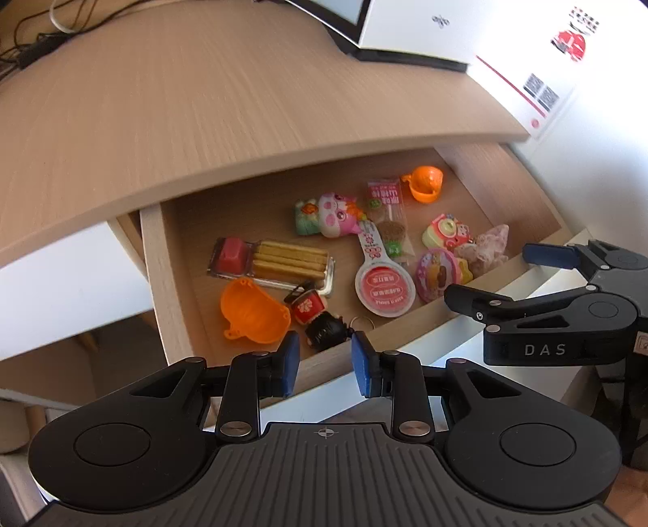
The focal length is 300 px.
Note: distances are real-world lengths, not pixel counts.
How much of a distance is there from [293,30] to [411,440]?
45.2cm

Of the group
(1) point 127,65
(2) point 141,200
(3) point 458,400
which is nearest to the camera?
(3) point 458,400

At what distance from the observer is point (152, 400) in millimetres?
64

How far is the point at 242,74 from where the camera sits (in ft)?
0.782

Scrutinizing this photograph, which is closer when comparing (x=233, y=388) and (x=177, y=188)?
(x=233, y=388)

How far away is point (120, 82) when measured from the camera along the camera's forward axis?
0.211 metres

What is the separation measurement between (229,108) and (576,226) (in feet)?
1.275

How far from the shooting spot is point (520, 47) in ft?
0.795

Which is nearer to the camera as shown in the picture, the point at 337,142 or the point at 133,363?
the point at 337,142

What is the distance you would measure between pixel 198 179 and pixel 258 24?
0.317m

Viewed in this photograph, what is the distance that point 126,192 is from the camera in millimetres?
158

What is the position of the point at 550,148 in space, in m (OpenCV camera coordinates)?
(0.267, -0.147, 0.269)

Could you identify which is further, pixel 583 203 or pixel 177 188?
pixel 583 203

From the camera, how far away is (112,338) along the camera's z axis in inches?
31.56

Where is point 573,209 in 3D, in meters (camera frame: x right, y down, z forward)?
(0.292, -0.073, 0.267)

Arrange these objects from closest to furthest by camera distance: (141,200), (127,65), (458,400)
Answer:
(458,400)
(141,200)
(127,65)

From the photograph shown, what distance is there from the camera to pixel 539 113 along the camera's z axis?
0.265 meters

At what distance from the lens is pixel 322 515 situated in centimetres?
3.8

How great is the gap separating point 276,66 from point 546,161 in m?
0.328

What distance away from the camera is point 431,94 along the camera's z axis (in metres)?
0.282

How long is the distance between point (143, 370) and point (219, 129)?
867mm

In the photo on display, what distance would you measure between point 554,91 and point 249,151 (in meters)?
0.340

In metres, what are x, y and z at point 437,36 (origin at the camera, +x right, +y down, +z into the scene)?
(0.136, -0.290, 0.274)
